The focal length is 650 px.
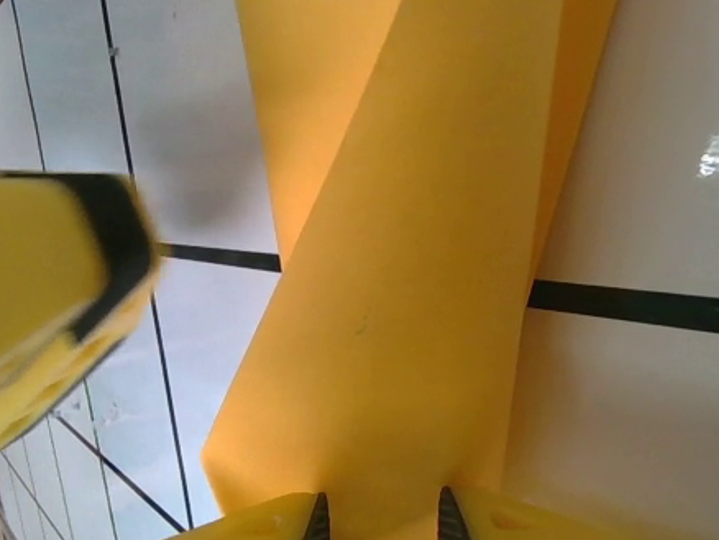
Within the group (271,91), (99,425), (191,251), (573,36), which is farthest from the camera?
(99,425)

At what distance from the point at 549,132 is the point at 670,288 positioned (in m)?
0.024

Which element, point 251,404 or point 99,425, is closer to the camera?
point 251,404

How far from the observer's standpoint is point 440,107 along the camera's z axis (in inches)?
3.33

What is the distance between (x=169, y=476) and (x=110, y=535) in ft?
0.372

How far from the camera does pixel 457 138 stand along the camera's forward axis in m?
0.085

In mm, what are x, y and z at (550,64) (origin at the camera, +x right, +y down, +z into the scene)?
(23, -24, 77)

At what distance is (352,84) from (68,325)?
0.185ft

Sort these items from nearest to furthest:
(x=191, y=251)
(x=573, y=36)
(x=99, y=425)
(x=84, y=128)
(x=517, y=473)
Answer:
(x=573, y=36) → (x=517, y=473) → (x=191, y=251) → (x=84, y=128) → (x=99, y=425)

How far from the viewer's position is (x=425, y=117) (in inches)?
3.37

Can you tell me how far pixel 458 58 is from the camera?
3.22 inches

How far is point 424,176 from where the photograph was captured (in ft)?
0.289

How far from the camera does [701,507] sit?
2.93 inches

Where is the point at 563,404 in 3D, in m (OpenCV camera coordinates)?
(0.028, 0.018, 0.087)

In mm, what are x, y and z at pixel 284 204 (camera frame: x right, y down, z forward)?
(-14, -13, 126)

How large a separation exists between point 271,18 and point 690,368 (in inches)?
3.52

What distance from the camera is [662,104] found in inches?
2.75

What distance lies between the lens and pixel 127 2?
6.85 inches

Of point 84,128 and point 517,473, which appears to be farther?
point 84,128

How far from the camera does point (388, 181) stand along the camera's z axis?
0.090 metres

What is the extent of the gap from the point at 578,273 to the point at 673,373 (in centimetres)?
1.6

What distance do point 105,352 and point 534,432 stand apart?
0.261 ft

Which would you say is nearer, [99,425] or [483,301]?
[483,301]
